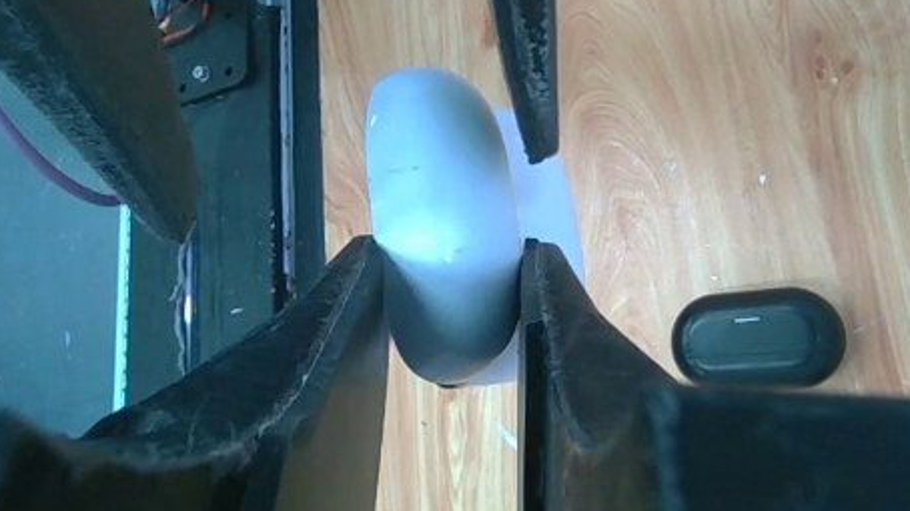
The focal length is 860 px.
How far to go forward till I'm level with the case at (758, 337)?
79 mm
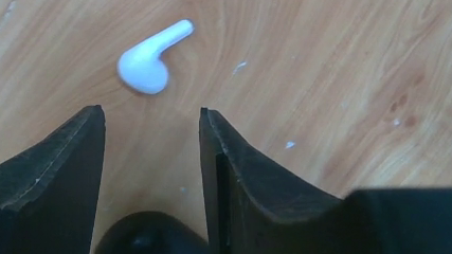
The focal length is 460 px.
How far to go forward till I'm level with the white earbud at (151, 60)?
26 mm
